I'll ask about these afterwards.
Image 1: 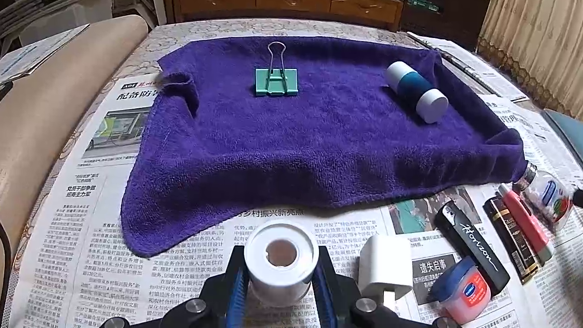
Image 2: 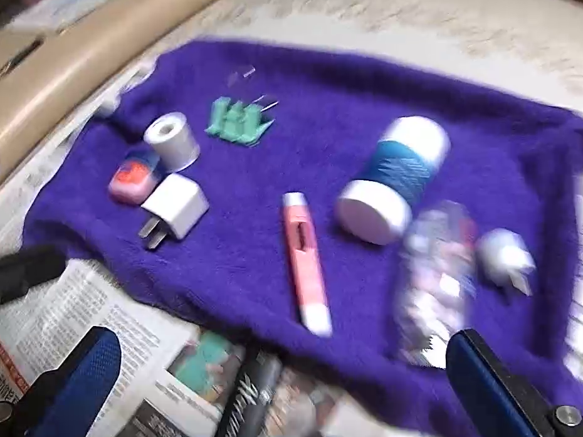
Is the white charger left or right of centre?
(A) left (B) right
A
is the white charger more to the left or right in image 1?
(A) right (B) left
A
